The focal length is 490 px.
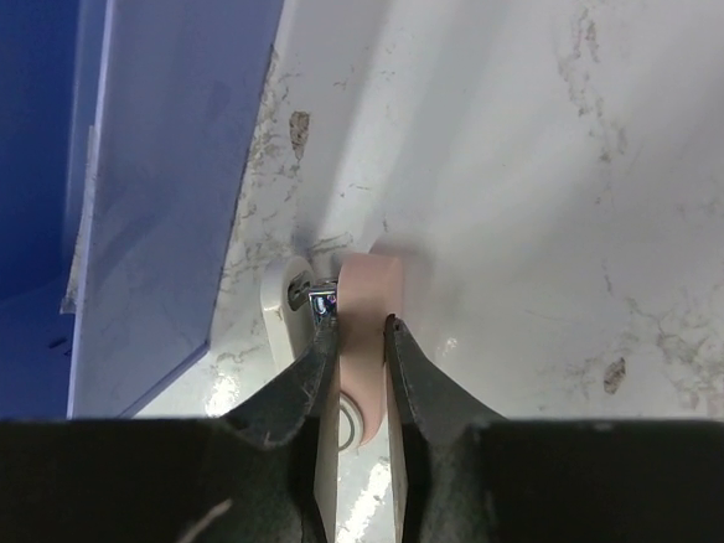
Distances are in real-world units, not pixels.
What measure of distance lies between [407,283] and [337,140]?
2.06 inches

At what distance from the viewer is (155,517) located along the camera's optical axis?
0.031 m

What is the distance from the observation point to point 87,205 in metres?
0.104

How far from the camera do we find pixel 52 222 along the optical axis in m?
0.189

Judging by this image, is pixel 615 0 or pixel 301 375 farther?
pixel 615 0

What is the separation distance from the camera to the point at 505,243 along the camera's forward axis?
5.92 inches

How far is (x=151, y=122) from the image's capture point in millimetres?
111

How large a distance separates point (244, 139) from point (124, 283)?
0.205 ft

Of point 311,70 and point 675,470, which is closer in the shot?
point 675,470

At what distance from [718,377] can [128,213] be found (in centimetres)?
17.1

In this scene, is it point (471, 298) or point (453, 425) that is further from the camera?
point (471, 298)

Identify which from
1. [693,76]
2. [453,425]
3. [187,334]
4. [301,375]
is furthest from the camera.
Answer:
[187,334]

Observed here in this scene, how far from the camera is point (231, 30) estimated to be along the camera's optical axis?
127 mm

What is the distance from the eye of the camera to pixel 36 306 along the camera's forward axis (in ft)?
0.606

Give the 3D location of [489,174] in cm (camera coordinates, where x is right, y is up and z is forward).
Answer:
(3.9, 3.0, 14.6)

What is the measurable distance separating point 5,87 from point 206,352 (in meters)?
0.112

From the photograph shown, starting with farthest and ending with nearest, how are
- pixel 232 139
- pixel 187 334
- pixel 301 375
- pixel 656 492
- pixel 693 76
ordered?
pixel 187 334 → pixel 232 139 → pixel 693 76 → pixel 301 375 → pixel 656 492

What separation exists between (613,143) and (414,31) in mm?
65

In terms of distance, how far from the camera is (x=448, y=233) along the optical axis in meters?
0.155

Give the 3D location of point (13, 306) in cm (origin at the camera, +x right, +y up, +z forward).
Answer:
(-12.9, -1.3, 18.1)

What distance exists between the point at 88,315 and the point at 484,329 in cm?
11.5

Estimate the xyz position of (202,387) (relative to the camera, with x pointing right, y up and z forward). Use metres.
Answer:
(-0.067, -0.049, 0.206)

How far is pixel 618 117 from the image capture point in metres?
0.131
